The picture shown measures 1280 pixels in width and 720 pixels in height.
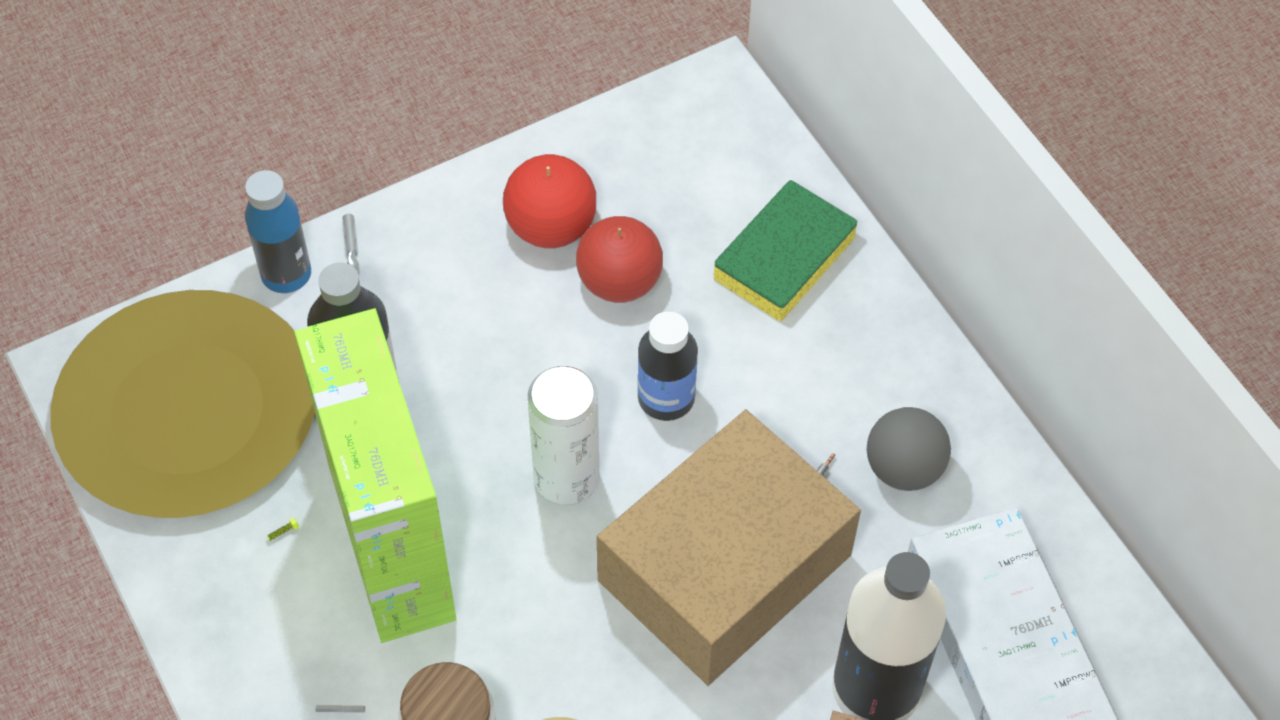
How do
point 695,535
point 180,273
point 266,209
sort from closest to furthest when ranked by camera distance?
point 695,535, point 266,209, point 180,273

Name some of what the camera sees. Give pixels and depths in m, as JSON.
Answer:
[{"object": "bottle", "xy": [889, 640], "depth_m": 1.415}, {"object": "ball", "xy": [908, 449], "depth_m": 1.593}]

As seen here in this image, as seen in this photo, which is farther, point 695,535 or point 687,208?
point 687,208

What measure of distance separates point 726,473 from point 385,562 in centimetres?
27.3

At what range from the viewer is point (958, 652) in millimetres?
1539

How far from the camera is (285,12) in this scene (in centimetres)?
310.1

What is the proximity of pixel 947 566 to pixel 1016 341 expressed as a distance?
224mm

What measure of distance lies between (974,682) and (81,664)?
1398mm

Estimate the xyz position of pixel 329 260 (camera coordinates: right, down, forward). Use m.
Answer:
(-0.266, -0.085, 1.757)

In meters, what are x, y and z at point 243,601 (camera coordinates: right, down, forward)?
(-0.307, 0.187, 1.589)

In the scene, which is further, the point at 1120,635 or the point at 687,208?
the point at 687,208

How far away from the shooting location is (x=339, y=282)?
152.7 cm

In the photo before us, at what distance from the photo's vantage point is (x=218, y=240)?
2.88 m

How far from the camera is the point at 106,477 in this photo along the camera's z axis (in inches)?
64.19

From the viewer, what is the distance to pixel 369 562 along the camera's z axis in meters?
1.45

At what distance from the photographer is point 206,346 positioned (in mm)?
1706

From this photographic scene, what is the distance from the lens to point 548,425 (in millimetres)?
1526

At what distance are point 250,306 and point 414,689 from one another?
1.434ft
